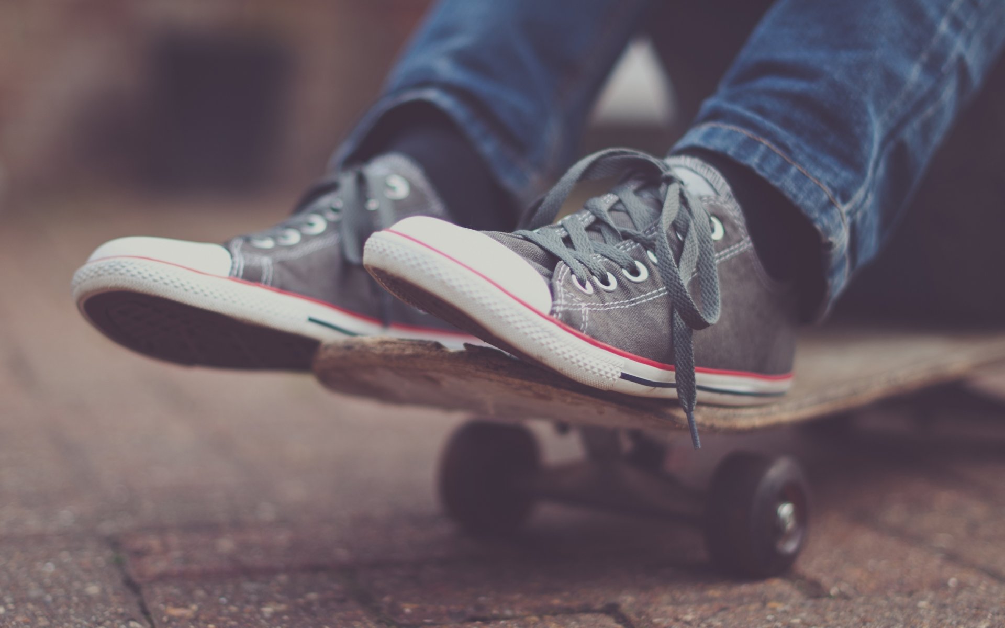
To grasp the gray sneaker at x=614, y=284, what opening width is needed (m)? Answer in JSON.
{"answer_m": 0.114}
dist the gray sneaker at x=614, y=284 to the skateboard truck at x=629, y=483 (m)? Answer in JSON.
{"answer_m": 0.169}
If you measured the skateboard truck with a tape, what would you get along its longest side (m)? Answer in JSON.
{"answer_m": 0.211}
Between the rolled jean cuff at x=467, y=125 and the white rubber toe cap at x=478, y=258, which is further from where the shot was taken? Answer in JSON.
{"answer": "rolled jean cuff"}
What distance is there between the gray shoelace at x=640, y=217 and the rolled jean cuff at x=467, y=125 (m)? Answer in JSON.
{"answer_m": 0.179}
